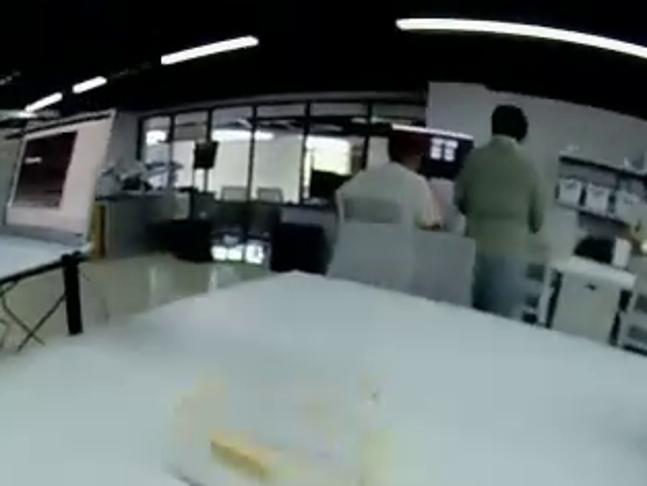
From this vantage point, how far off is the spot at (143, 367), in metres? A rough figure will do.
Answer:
0.58 metres
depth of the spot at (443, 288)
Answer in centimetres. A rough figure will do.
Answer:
143 centimetres
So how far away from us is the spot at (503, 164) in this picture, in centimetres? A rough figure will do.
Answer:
243 centimetres
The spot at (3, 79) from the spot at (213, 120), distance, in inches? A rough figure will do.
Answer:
123 inches
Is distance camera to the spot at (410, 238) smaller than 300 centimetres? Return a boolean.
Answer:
True
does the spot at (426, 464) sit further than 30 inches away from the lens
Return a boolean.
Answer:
False
